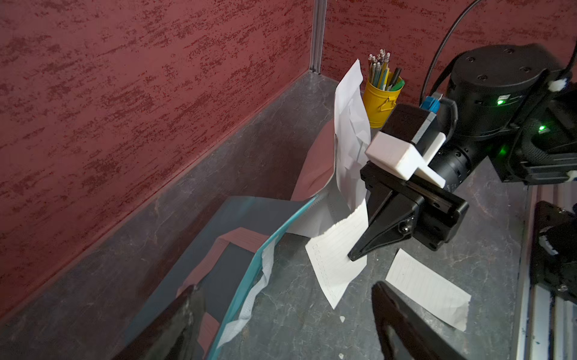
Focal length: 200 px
- Quick sanity check: the surface at <212, 266> more than 0.57 meters out from the camera?
[1] No [2] Yes
- [1]
- Report the depth value at the surface at <408, 346>.
[1] 0.175 meters [2] 0.281 meters [3] 0.068 meters [4] 0.109 meters
- [3]
- how far is it the surface at <377, 104> to the surface at <193, 21>
[1] 0.467 meters [2] 0.991 meters
- [1]
- What depth does the camera see the surface at <377, 104> at?
[1] 0.354 meters [2] 0.861 meters [3] 0.552 meters [4] 0.227 meters
- [3]
- What's the camera's distance to the surface at <365, 218>?
[1] 0.204 meters [2] 0.381 meters [3] 0.712 meters
- [1]
- How far away does the surface at <451, 13> sit from the point where this was shot?
[1] 0.518 meters [2] 0.851 meters [3] 0.316 meters
- [1]
- Depth of the surface at <193, 21> from the viewer?
[1] 0.768 meters [2] 0.395 meters [3] 1.495 meters [4] 2.908 meters
- [2]
